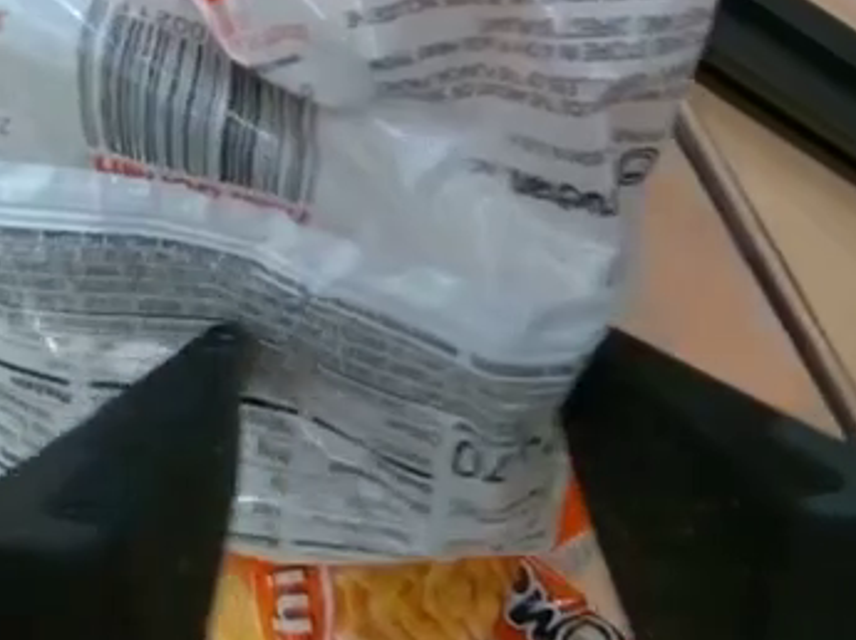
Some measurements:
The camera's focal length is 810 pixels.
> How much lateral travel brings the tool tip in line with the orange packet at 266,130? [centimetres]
left by 1.7 cm
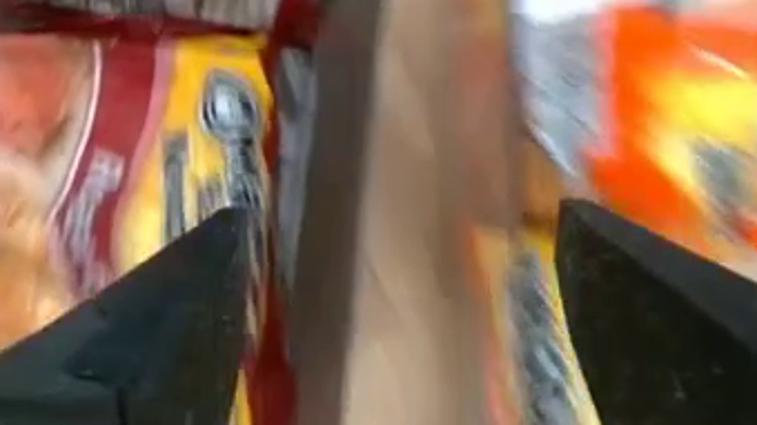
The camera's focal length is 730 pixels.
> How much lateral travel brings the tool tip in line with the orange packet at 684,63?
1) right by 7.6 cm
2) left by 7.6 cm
1)
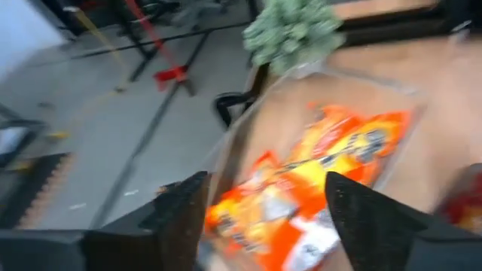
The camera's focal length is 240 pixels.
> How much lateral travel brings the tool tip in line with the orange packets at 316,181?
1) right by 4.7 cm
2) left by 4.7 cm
1)
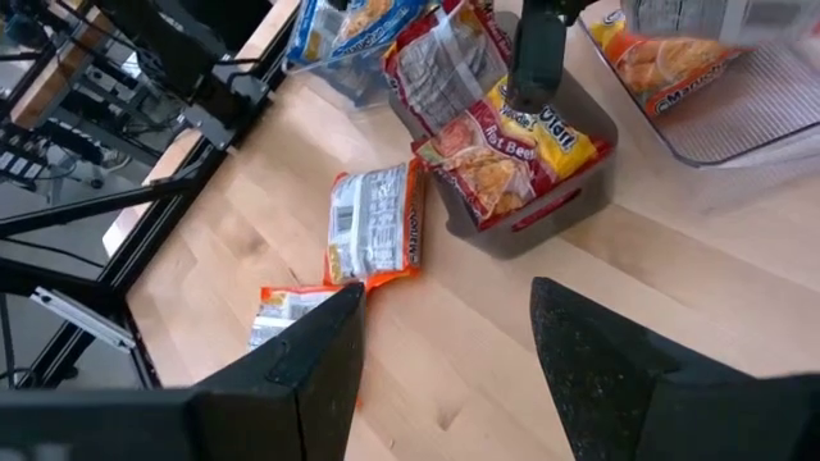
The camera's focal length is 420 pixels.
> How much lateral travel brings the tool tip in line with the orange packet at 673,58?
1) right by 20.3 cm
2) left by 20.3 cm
1)
